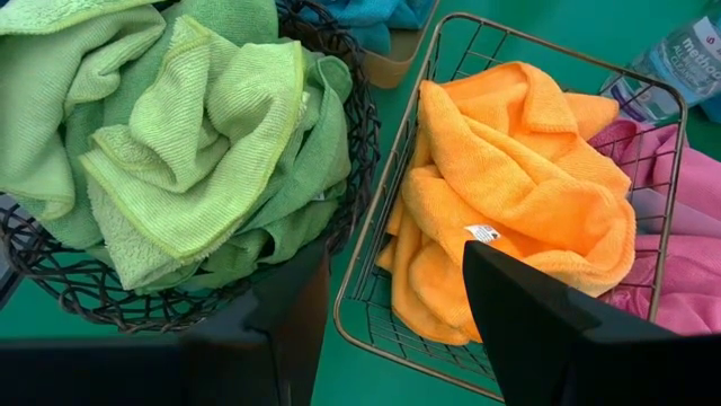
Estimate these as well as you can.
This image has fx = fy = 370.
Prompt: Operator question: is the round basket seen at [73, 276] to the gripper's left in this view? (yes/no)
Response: Yes

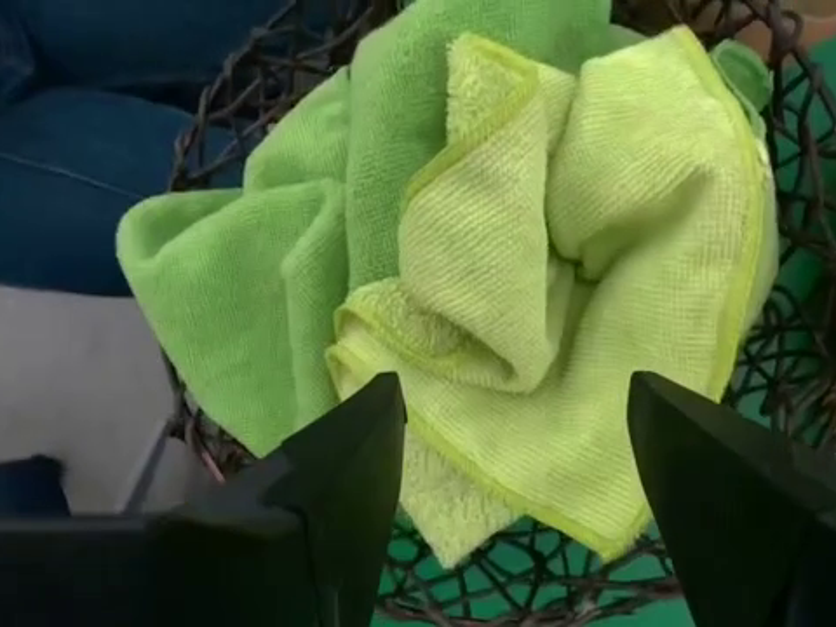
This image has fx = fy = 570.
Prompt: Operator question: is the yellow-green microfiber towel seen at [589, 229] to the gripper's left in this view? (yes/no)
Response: No

